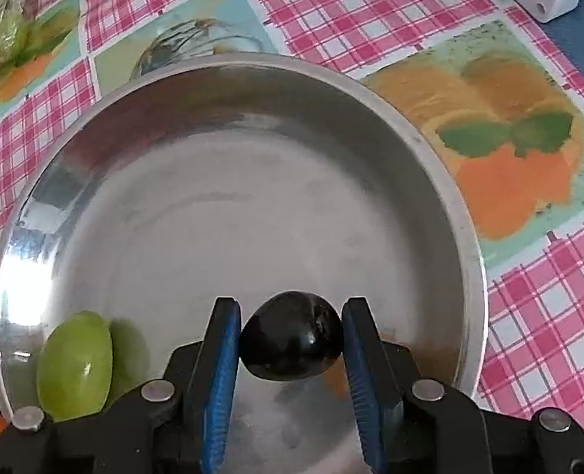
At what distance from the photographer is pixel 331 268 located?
0.619 ft

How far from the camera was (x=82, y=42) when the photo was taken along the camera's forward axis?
27.4 cm

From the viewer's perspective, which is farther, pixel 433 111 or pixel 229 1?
pixel 229 1

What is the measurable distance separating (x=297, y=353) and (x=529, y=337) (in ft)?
0.359

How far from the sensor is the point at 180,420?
0.077 meters

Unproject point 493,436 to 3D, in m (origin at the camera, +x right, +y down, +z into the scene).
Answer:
(0.040, 0.041, 0.073)

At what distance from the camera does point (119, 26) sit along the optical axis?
267 mm

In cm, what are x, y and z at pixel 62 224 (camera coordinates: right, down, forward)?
(-13.0, -0.5, 21.8)

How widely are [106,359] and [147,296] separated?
0.128 ft

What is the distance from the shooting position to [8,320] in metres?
0.192

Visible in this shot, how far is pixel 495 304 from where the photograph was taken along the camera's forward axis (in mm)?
167

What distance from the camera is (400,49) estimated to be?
0.212m

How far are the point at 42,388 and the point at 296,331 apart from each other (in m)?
0.141

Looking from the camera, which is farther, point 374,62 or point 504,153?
point 374,62

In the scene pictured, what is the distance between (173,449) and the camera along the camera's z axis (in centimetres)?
7.0

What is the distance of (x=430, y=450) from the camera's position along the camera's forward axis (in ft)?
0.230

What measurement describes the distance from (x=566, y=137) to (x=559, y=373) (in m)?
0.112

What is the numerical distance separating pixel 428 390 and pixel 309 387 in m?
0.102

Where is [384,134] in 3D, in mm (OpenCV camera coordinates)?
(38, -41, 168)

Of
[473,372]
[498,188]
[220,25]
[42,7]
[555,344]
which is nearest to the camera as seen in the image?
[473,372]

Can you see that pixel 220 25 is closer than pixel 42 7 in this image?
Yes

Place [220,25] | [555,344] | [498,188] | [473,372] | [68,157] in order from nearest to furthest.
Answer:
[473,372] → [555,344] → [498,188] → [68,157] → [220,25]

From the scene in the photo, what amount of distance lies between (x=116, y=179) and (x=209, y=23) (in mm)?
118
